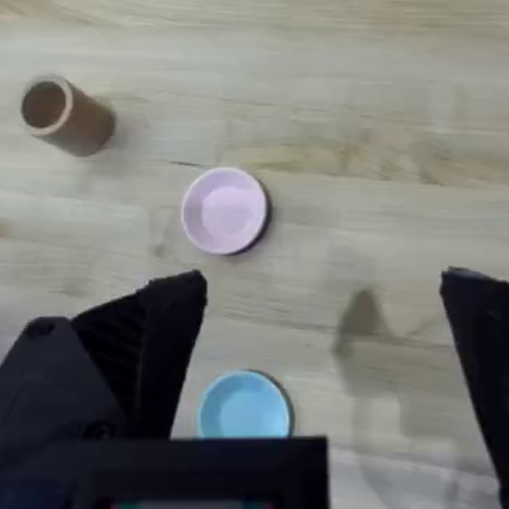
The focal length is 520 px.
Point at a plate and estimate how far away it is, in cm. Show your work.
Pixel: (226, 209)
Edge pixels: (181, 211), (270, 211)
Size in the image = 270 - 181 = 89 px
True size ~ 8.3 cm
Depth = focal length * true size / size in the image = 520 * 8.3 / 89 = 48.5 cm
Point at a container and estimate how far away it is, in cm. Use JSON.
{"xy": [67, 116], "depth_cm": 44.9}
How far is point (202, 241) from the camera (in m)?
0.458
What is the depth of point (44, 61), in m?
0.531
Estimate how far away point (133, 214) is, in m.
0.487
